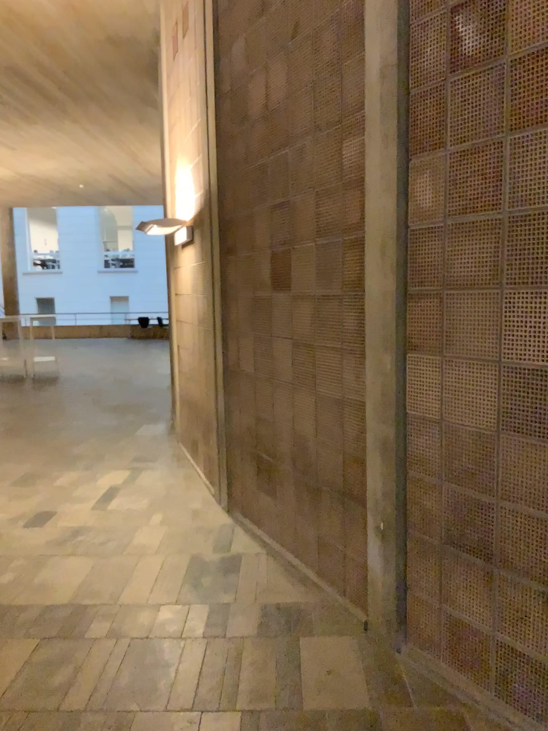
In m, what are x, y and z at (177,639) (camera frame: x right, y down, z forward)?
(-0.45, 1.25, 2.78)

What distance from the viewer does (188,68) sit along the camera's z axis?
4.45 metres

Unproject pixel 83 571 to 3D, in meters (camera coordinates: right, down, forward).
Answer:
(-1.09, 1.18, 3.46)

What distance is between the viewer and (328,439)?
3066 mm

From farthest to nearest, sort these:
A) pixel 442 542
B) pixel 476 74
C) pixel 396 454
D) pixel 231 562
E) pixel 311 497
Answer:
pixel 231 562 > pixel 311 497 > pixel 396 454 > pixel 442 542 > pixel 476 74

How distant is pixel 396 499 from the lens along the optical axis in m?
2.60

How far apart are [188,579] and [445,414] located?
70.9 inches

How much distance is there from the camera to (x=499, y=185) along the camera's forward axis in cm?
207

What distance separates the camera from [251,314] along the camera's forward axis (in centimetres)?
380

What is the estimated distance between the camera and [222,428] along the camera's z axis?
4.36m

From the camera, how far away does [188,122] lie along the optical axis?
4551 millimetres

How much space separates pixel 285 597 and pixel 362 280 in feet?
5.51

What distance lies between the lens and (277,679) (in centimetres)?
250

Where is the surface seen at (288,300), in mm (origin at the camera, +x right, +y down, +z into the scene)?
(72, -347, 3340)

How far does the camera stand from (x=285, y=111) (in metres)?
3.21

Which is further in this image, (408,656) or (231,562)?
(231,562)

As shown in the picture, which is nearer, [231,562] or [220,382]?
[231,562]

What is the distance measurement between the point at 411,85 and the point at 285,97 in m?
1.02

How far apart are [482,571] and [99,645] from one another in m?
1.70

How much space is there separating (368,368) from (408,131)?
3.18ft

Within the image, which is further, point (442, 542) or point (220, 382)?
point (220, 382)

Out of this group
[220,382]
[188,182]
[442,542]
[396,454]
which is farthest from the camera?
[188,182]

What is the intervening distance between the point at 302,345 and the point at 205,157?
6.14 ft
